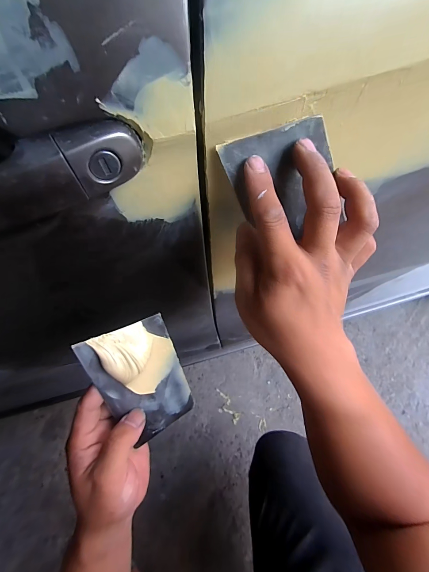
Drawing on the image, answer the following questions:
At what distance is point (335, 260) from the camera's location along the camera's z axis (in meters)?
0.196

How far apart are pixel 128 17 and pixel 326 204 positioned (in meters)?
0.145

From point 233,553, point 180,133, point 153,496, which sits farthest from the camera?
point 153,496

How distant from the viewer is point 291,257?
0.615ft

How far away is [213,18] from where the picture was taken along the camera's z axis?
151 mm

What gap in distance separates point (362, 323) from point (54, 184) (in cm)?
103.5

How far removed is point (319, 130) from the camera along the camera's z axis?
0.646 ft

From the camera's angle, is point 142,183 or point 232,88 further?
point 142,183

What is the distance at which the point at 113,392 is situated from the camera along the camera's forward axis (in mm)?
254

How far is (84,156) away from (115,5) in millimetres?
73

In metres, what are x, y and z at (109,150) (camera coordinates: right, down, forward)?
(-0.064, -0.082, 0.174)

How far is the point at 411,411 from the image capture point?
826 mm

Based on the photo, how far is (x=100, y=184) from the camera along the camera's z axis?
18.5 centimetres

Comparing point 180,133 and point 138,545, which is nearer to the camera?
point 180,133

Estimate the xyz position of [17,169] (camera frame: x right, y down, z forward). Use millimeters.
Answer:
(-111, -66, 162)

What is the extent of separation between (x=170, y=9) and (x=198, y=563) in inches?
36.88

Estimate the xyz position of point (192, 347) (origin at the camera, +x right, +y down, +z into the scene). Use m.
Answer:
(-0.047, 0.129, 0.607)

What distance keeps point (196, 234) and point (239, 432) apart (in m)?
0.723

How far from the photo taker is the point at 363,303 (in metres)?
0.640

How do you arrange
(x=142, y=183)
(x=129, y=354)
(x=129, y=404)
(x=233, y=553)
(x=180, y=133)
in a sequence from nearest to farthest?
(x=180, y=133), (x=142, y=183), (x=129, y=354), (x=129, y=404), (x=233, y=553)

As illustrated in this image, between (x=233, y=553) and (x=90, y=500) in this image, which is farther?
(x=233, y=553)

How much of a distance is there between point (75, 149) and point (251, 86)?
11.1 centimetres

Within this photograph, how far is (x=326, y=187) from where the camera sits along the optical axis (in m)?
0.181
